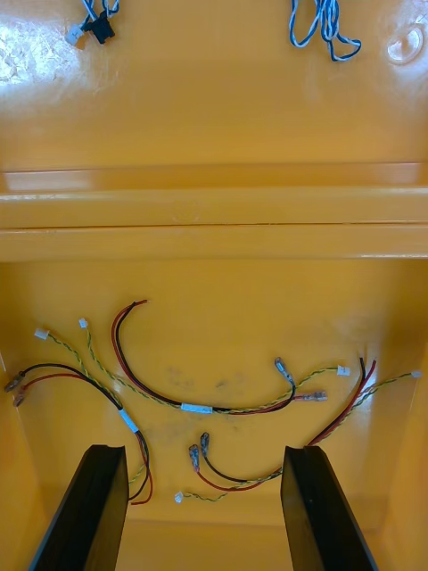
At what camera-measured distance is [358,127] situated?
0.610 feet

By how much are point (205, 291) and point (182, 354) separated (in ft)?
0.17

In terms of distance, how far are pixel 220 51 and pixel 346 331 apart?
18.0 cm

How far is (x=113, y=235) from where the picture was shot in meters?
0.15

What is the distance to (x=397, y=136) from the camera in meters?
0.19

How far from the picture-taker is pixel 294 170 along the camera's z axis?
0.19 meters

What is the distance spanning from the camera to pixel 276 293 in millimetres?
224

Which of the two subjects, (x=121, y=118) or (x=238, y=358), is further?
(x=238, y=358)

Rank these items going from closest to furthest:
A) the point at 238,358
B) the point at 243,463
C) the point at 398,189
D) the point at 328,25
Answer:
1. the point at 398,189
2. the point at 328,25
3. the point at 238,358
4. the point at 243,463

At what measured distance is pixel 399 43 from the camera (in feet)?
0.56

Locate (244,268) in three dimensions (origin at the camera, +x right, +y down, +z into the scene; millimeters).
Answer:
(24, -10, 219)

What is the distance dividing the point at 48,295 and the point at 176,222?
5.19 inches

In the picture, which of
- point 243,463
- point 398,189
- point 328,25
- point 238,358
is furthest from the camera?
point 243,463

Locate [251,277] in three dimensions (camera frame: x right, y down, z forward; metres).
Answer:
(0.028, -0.005, 0.221)

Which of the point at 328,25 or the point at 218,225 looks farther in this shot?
the point at 328,25

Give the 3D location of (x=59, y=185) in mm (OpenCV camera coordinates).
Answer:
(-86, -59, 205)

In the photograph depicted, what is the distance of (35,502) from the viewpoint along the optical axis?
11.99 inches

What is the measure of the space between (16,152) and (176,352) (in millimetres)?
159

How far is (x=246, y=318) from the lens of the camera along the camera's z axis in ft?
0.76

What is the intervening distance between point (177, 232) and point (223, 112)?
0.08m

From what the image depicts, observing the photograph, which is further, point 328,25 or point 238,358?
point 238,358

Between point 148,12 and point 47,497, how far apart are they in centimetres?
37.3

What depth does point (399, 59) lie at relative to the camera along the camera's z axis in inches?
6.83
